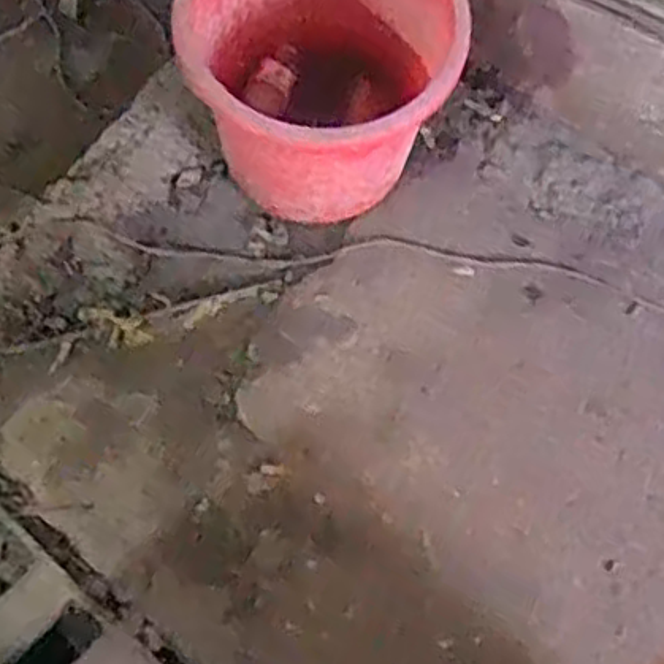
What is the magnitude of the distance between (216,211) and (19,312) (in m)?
0.340

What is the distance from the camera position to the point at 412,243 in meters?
1.499

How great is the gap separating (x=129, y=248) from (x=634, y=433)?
782 mm

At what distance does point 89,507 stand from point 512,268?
27.51 inches

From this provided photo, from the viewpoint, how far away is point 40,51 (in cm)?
170.3

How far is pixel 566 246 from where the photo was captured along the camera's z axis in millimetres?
1551

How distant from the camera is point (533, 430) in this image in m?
1.349

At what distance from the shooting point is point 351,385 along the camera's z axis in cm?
138.7

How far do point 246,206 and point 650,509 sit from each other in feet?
2.459

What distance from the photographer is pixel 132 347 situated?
1408 mm

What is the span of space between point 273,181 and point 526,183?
18.97 inches

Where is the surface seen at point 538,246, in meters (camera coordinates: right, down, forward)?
(0.333, -0.138, 1.556)

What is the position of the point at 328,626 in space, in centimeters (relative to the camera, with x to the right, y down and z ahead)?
(-0.4, 36.4, 120.4)

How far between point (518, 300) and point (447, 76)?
1.219 ft

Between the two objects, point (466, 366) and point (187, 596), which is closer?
point (187, 596)

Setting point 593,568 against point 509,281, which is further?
point 509,281

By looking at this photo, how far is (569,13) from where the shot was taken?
1.389 meters

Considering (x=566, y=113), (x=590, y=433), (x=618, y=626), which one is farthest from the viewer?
(x=566, y=113)

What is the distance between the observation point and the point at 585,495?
4.279ft

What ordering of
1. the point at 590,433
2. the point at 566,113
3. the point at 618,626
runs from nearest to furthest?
the point at 618,626 < the point at 590,433 < the point at 566,113

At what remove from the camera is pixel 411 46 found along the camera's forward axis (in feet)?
4.872

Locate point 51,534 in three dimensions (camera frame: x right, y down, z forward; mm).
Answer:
(-368, 266, 1281)

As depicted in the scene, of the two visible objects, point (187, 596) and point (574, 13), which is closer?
point (187, 596)
